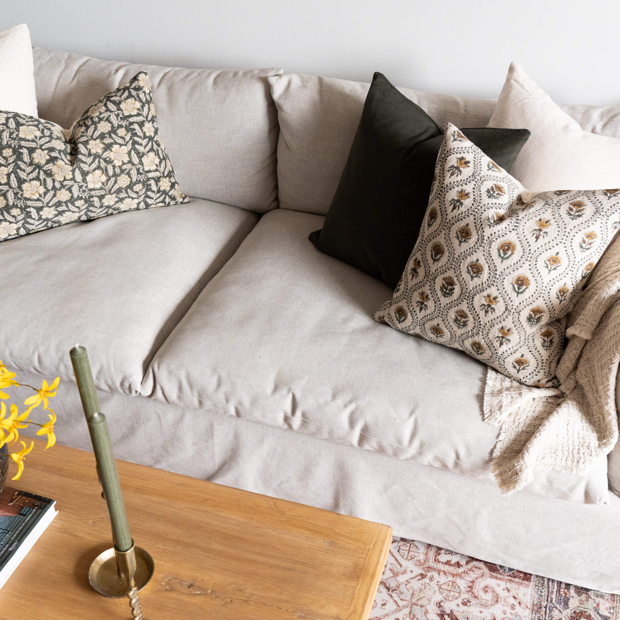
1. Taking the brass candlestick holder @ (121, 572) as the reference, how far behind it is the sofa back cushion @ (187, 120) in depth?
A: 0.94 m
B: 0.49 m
A
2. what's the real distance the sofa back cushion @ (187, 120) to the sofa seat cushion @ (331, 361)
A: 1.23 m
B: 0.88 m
B
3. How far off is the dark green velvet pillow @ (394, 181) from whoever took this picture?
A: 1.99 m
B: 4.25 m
A
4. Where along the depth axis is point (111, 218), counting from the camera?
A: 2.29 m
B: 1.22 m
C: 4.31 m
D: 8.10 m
A
